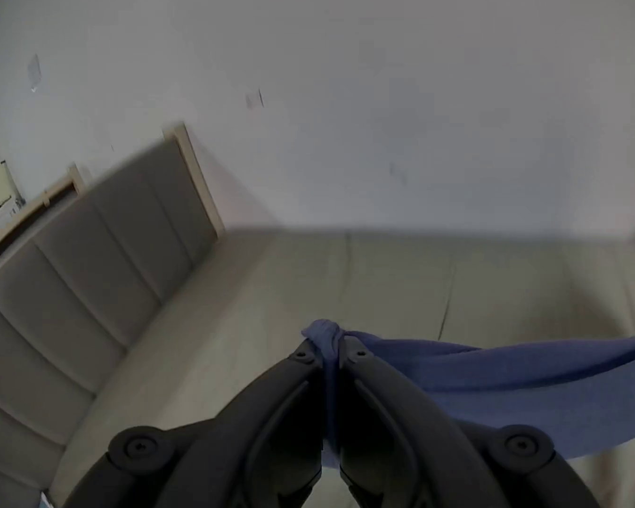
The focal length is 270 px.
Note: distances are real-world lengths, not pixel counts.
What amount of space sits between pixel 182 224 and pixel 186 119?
0.307 metres

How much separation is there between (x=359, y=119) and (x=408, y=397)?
58.1 centimetres

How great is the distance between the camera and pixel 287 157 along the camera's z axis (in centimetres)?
65.3

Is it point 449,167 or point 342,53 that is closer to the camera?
point 342,53

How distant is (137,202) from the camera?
0.562 m

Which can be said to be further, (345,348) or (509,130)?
(509,130)

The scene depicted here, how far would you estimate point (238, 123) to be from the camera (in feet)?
2.044

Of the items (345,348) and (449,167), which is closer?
(345,348)

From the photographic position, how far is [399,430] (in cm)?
5.7

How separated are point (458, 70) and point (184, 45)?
2.184 feet

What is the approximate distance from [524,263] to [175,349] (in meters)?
0.821

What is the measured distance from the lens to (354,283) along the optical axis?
585 mm

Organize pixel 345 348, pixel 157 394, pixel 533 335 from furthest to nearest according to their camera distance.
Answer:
pixel 157 394
pixel 533 335
pixel 345 348

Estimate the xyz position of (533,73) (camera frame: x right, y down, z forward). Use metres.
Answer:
(0.440, -0.356, 0.336)

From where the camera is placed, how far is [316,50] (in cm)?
45.4

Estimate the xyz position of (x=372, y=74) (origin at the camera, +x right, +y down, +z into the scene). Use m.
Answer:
(0.112, -0.367, 0.460)

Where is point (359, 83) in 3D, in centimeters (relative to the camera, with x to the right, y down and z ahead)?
(8.5, -35.5, 48.1)

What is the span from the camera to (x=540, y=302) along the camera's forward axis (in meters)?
0.425

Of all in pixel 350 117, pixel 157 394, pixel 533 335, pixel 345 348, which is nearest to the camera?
pixel 345 348

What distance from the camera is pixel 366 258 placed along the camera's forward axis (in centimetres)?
63.9

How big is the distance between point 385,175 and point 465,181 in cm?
19.5

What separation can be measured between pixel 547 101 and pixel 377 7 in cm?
40.8

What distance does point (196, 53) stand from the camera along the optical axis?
20.10 inches
